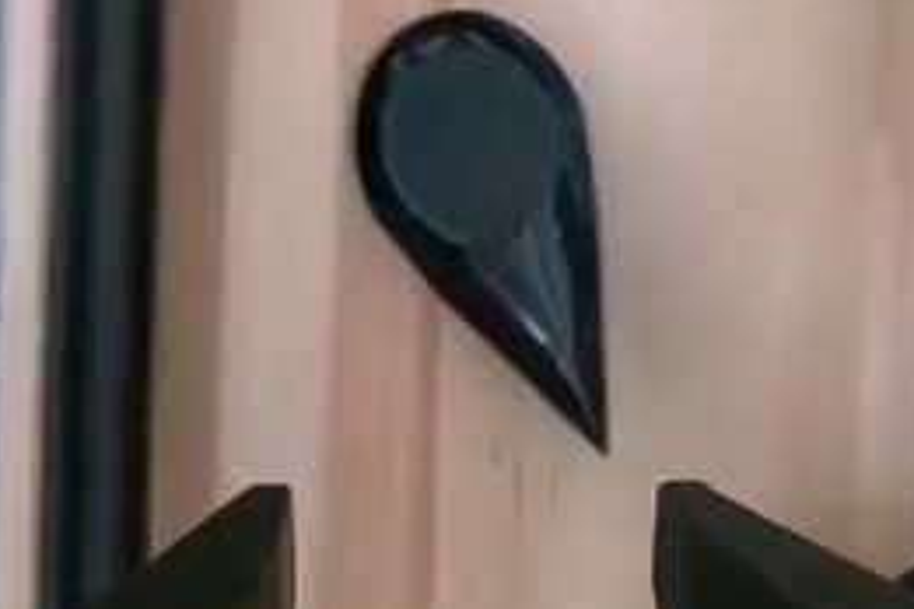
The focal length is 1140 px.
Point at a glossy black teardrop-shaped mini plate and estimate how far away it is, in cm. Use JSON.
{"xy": [467, 110], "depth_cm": 23.8}
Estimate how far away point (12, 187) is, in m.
0.257
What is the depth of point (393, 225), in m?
0.237
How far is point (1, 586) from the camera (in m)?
0.259
